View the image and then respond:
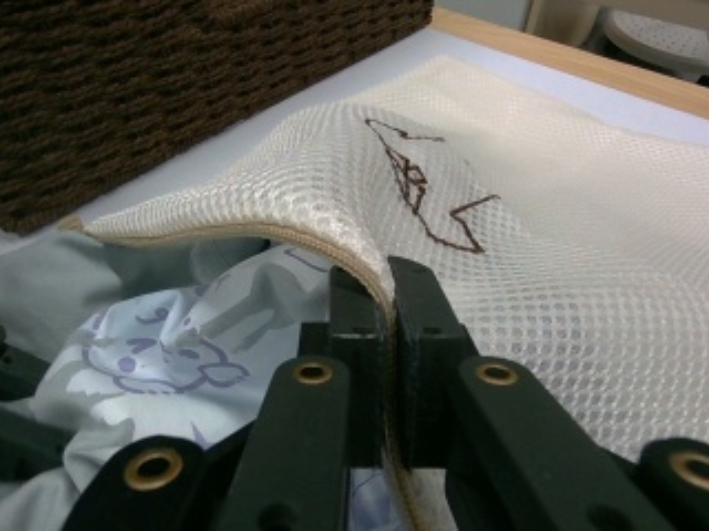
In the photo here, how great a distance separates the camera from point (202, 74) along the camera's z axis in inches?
11.04

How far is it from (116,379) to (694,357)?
17.8 centimetres

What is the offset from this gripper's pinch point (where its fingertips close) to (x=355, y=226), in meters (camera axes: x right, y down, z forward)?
(-0.004, -0.015, 0.000)

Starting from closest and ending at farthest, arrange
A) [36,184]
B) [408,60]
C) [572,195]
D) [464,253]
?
1. [464,253]
2. [36,184]
3. [572,195]
4. [408,60]

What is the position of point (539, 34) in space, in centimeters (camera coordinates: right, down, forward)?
(52.2, -65.5, 137.4)

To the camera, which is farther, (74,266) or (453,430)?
(74,266)

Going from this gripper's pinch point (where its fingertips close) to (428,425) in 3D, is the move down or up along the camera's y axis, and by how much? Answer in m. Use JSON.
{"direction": "down", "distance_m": 0.020}

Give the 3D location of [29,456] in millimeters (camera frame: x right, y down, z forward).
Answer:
(-88, 52, 126)

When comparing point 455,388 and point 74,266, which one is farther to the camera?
point 74,266

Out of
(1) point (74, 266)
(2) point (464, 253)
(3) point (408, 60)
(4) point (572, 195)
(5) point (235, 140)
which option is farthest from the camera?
(3) point (408, 60)

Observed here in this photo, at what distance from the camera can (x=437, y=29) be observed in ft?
1.384

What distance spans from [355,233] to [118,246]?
0.117m

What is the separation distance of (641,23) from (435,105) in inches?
63.49

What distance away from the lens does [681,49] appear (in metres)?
1.440

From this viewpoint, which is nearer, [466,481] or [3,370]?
[466,481]

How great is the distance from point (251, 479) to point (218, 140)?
0.286 meters

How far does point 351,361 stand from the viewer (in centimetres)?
8.0

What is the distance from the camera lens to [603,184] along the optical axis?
27.2 centimetres

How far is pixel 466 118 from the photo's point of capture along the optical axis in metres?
0.319

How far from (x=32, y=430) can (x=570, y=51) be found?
18.15 inches

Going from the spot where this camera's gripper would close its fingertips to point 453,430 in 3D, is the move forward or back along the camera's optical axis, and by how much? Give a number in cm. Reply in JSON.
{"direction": "back", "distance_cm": 3.5}

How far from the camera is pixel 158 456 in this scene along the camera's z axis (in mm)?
56

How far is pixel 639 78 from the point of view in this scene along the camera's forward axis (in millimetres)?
393

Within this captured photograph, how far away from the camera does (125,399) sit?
0.137 metres

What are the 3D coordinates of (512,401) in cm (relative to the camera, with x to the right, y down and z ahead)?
(2.1, 1.8, 6.5)

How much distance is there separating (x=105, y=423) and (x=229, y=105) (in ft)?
0.754

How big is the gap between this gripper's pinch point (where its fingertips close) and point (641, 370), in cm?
9.0
